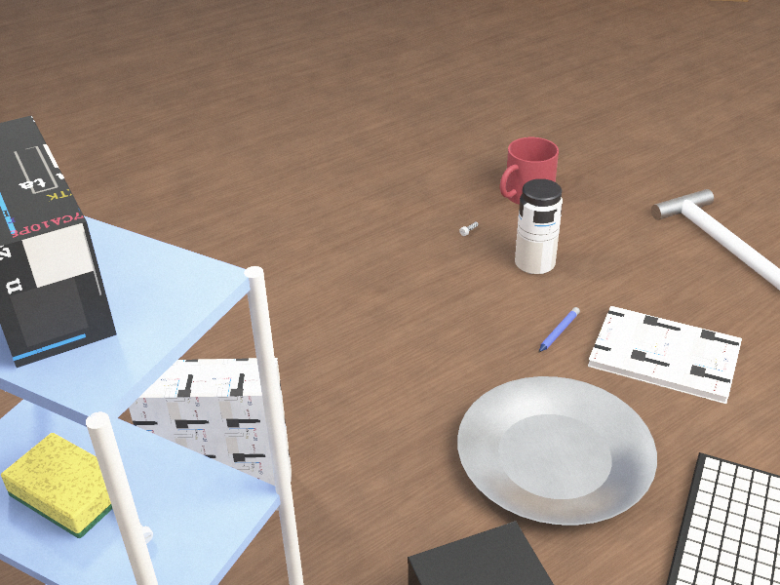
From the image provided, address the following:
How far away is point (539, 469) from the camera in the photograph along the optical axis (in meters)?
1.152

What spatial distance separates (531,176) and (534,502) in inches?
25.75

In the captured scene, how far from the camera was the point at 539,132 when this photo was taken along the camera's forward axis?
71.75 inches

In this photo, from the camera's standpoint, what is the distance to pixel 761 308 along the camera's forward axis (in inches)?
54.80

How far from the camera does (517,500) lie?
1104 millimetres

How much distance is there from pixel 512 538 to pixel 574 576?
10.2cm

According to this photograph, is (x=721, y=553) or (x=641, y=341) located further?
(x=641, y=341)

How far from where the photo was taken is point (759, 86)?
6.424ft

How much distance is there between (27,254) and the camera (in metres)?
0.555

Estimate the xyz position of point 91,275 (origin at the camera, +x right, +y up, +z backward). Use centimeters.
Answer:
(-18.7, 1.1, -58.4)

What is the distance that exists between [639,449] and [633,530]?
114 mm

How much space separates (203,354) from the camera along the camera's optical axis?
1.335 m

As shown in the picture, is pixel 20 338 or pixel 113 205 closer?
pixel 20 338

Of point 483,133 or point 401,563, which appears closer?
point 401,563

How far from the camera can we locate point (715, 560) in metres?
1.030

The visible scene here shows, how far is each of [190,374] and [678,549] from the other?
575mm

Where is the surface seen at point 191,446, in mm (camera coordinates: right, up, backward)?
(-221, -171, -1043)
